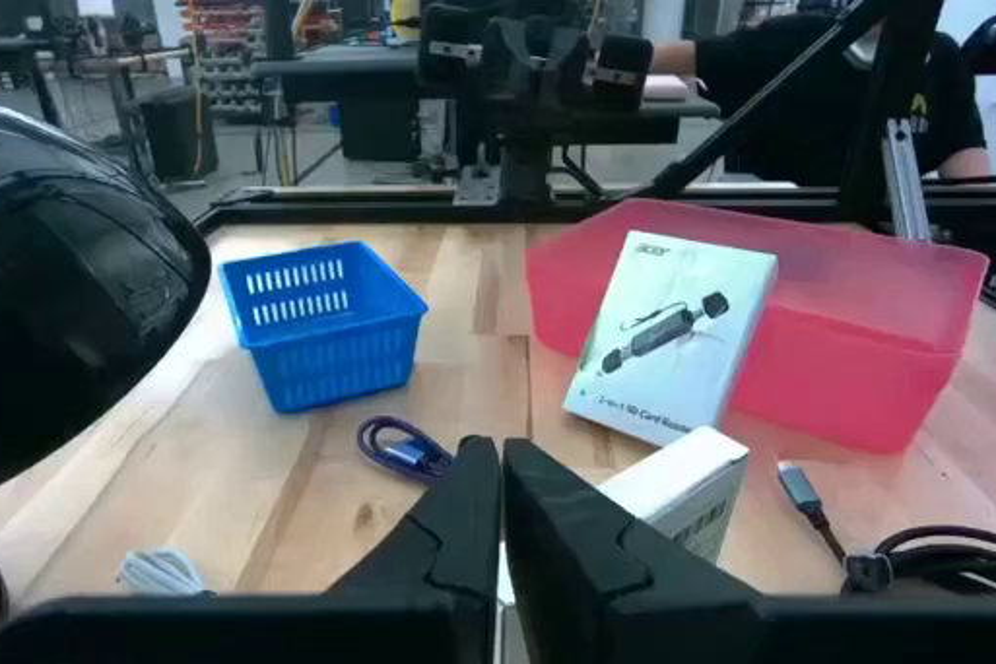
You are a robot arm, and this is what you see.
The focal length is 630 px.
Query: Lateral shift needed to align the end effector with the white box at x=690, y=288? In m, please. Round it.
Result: For the white box at x=690, y=288: 0.12 meters right.
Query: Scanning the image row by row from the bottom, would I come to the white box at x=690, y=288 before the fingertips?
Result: No.
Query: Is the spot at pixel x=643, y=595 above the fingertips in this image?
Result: No.
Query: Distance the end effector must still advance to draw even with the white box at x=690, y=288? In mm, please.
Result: 222 millimeters ahead.
